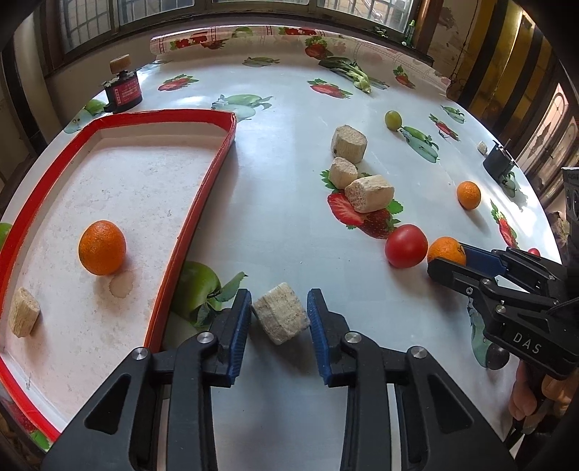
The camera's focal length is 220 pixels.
Which side should I shove the red-rimmed tray at (200, 201) from, right or left, so it slides out of the frame across the more distant side edge? left
If someone looks at a mirrored copy of this photo, which side, left or right, should they search for the red-rimmed tray at (200, 201)? right
